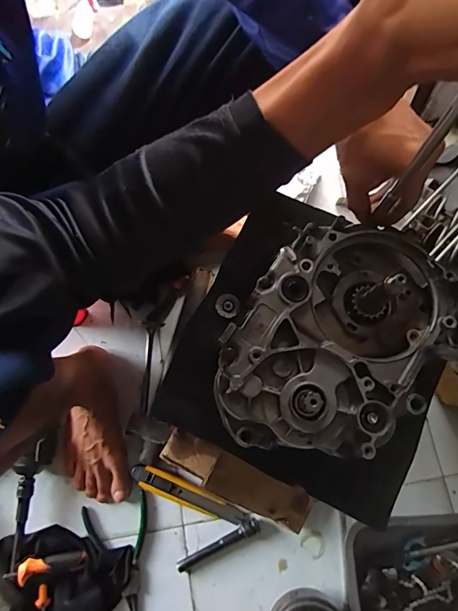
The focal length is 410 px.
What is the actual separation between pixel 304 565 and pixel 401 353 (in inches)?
15.57

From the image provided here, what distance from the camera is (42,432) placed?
22.27 inches

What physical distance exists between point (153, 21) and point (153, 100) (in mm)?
88

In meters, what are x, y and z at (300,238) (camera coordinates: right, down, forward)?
(0.071, -0.066, 0.403)

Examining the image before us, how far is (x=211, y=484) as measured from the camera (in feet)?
1.67

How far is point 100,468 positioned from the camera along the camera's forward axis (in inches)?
23.35

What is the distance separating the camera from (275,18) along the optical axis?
1.138 feet

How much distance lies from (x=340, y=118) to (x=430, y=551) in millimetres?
618

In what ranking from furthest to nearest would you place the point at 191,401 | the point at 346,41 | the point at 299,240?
1. the point at 191,401
2. the point at 299,240
3. the point at 346,41

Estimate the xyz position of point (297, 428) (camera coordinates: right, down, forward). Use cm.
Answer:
(5.8, 10.4, 34.5)

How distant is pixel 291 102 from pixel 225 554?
0.60 m

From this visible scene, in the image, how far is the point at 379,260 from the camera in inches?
16.32

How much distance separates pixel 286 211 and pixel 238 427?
0.909ft

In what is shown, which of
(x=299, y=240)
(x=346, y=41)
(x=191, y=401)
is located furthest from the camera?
(x=191, y=401)

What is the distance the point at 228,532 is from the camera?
0.59 metres

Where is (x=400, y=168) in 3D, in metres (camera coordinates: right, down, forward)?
(0.141, -0.113, 0.334)

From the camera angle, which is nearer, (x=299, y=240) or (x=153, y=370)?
(x=299, y=240)

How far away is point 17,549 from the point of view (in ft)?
1.87

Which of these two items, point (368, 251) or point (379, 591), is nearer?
point (368, 251)

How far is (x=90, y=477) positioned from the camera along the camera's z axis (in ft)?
1.96

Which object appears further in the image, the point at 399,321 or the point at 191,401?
the point at 191,401

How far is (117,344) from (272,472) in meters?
0.35

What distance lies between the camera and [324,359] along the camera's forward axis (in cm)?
36.1
